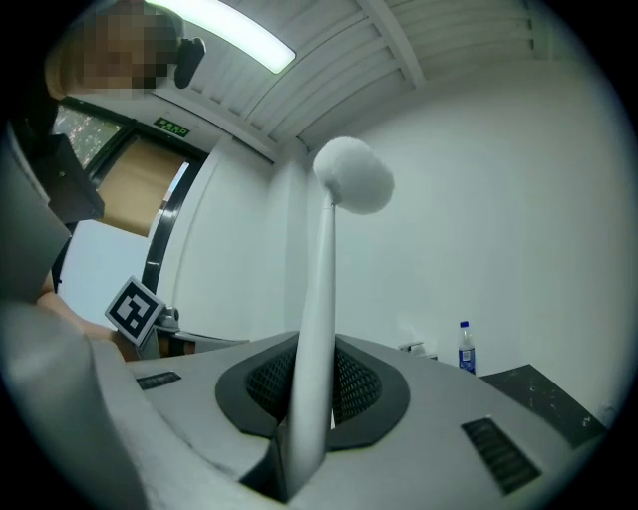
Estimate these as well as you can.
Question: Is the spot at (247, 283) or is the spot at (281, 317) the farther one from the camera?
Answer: The spot at (247, 283).

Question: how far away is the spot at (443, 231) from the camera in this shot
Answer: The depth is 591 millimetres.

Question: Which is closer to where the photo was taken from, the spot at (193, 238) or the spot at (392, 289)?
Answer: The spot at (392, 289), by the look of it.

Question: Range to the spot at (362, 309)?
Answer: 765 millimetres.

